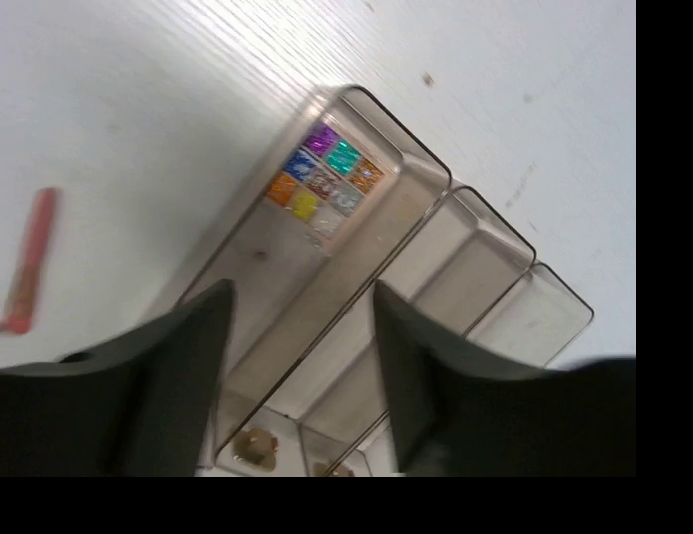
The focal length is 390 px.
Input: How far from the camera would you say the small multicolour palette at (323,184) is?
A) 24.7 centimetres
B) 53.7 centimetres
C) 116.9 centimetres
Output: A
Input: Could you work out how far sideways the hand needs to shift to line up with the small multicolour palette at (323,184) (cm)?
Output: right by 0.9 centimetres
